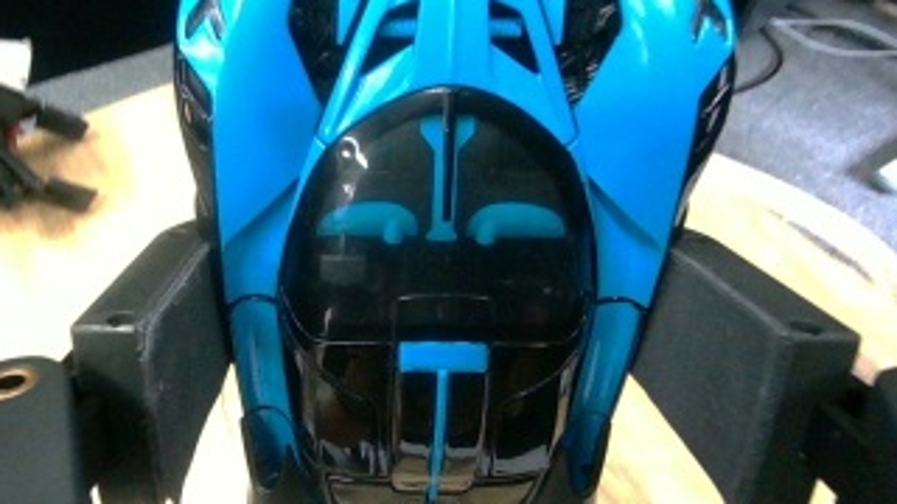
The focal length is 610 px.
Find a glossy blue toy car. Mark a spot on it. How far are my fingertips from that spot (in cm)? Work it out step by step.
Where the fingertips would meet: at (414, 264), depth ≈ 11.2 cm
Glossy blue toy car: at (455, 51), depth ≈ 6.9 cm
Forward = object depth − fingertip depth = 6.9 − 11.2 = -4.3 cm
Right of the fingertips ≈ 0.1 cm
Down from the fingertips ≈ -2.7 cm
Distance = √(forward² + right² + down²) = √((-4.3)² + 0.1² + (-2.7)²) = 5.1 cm
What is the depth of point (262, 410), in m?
0.09
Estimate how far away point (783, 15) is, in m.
1.75
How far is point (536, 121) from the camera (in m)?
0.07
